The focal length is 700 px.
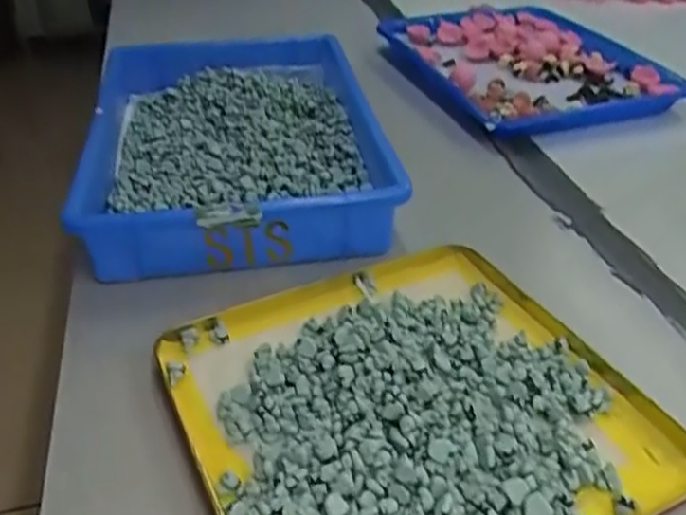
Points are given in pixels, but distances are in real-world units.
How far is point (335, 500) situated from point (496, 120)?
44.3cm

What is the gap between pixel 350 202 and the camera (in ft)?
1.604

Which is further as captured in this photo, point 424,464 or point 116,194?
point 116,194

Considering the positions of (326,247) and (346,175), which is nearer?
(326,247)

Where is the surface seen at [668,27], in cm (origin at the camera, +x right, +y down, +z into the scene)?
(49.2, -34.6, 105.7)

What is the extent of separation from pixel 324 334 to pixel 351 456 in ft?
0.326

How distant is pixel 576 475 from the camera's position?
355mm

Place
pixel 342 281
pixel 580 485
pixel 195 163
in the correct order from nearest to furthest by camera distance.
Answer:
pixel 580 485 → pixel 342 281 → pixel 195 163

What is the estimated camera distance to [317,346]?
1.422 ft

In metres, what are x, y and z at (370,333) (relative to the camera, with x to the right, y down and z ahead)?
(0.017, 0.047, 0.440)

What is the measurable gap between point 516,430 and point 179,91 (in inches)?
21.92

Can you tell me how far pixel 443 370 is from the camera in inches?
16.68

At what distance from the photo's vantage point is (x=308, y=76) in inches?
29.90

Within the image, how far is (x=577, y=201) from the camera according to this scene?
596mm

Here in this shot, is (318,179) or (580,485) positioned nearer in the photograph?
(580,485)

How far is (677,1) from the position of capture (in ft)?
3.508

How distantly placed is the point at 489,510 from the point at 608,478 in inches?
2.62

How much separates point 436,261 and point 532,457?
7.28 inches

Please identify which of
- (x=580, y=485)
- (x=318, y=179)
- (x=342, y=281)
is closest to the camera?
(x=580, y=485)

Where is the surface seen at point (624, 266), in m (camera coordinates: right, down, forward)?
(0.211, 0.006, 0.525)

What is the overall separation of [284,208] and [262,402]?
0.471 feet

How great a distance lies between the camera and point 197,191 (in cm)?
58.4

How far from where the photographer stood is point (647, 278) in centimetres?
51.1
